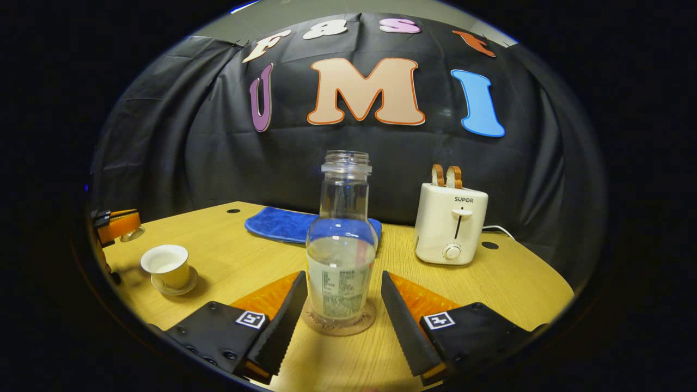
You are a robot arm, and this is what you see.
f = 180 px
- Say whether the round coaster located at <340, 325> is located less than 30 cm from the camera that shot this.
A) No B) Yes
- B) Yes
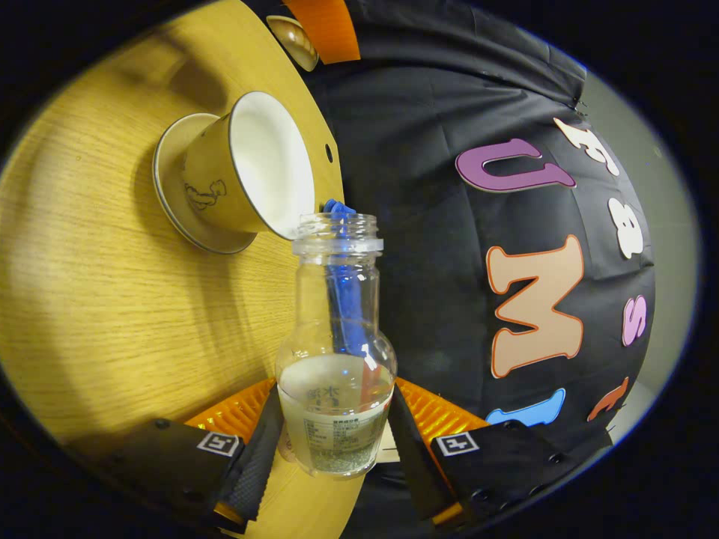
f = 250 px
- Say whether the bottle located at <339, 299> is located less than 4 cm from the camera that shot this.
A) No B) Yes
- A) No
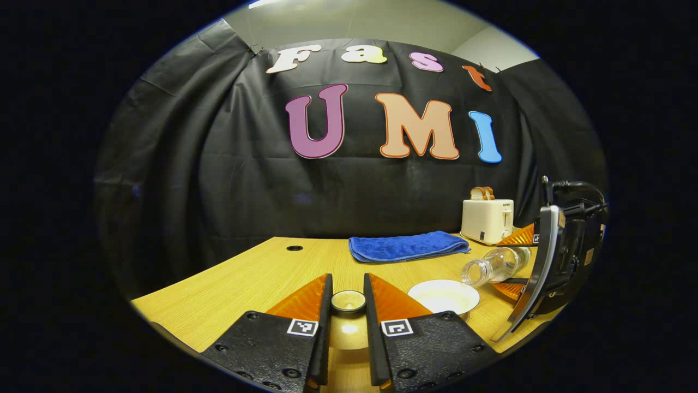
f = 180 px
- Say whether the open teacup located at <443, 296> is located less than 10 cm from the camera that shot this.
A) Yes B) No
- B) No
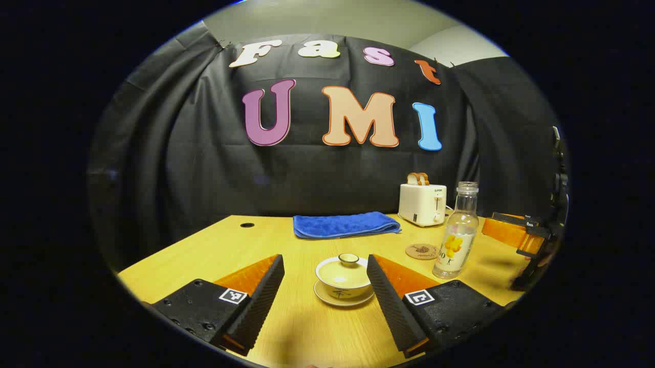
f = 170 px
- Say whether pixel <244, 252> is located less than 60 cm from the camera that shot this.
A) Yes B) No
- A) Yes
